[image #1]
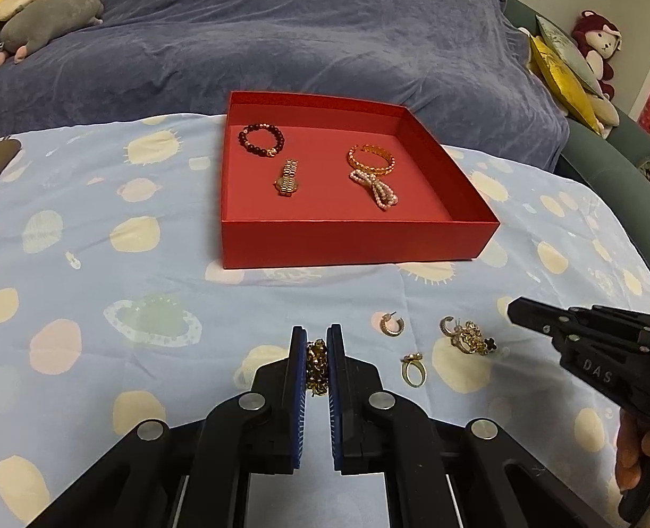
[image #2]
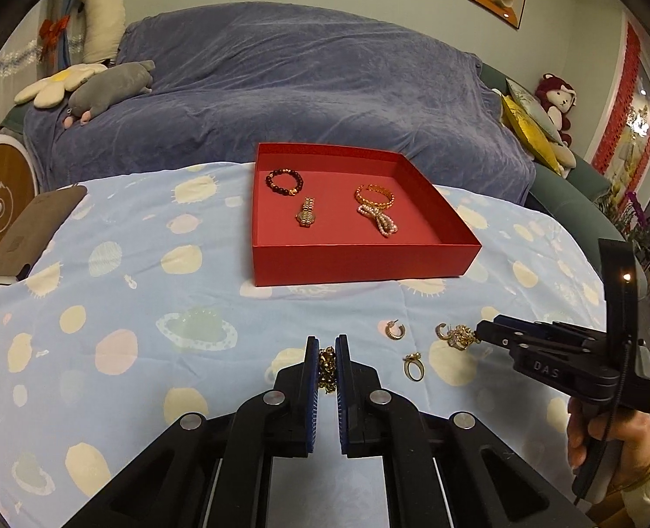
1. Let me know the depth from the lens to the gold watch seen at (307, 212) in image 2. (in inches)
12.8 inches
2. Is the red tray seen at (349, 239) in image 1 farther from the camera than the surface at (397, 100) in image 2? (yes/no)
No
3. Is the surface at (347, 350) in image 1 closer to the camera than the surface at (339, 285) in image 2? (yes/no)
Yes
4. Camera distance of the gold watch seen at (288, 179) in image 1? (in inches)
12.6 inches
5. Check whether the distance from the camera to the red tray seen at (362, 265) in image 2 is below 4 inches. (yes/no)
No
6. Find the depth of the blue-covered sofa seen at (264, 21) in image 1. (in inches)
33.2 inches
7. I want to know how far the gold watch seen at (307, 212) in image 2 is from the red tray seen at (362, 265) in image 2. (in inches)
4.6 inches
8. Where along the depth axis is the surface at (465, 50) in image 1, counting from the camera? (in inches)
39.7 inches
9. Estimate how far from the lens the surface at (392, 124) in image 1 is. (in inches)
16.9 inches
